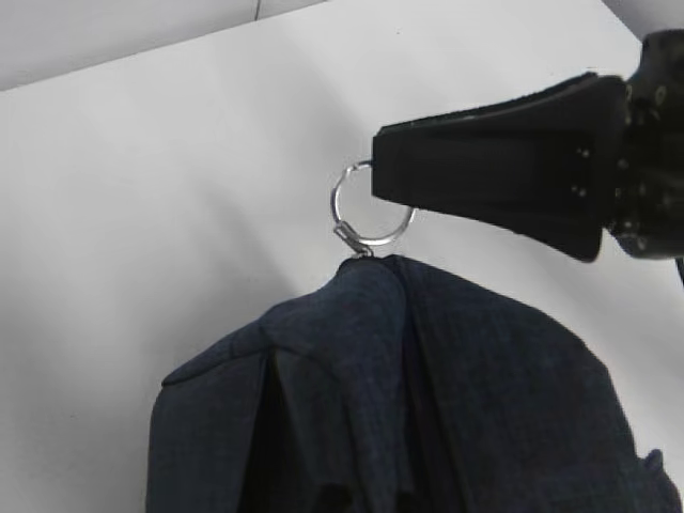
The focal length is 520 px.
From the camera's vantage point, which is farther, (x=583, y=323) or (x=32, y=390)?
(x=583, y=323)

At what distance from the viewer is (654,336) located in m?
0.468

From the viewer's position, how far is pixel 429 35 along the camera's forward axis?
50.4 centimetres

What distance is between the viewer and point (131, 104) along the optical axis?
15.45 inches

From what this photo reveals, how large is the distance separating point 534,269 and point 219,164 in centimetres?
27.9

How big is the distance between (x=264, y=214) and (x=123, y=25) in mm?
161

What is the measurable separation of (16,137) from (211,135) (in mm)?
129

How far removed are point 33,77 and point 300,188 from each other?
200 mm

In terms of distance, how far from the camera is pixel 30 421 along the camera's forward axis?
1.013 feet

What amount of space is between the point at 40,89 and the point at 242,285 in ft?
0.651

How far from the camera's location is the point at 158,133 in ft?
1.298

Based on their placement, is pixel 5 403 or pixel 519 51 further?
pixel 519 51

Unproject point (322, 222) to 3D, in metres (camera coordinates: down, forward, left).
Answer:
(-0.013, 0.412, 0.016)

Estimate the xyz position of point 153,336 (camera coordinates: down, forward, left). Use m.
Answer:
(0.064, 0.347, 0.124)

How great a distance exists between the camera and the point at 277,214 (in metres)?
0.406

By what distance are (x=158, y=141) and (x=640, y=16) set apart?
0.528 meters

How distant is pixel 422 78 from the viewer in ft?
1.596

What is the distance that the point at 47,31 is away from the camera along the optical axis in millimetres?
331

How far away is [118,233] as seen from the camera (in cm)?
36.0

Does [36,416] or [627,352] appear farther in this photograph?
[627,352]

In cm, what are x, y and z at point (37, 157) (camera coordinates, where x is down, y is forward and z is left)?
(-5.5, 35.8, 20.5)
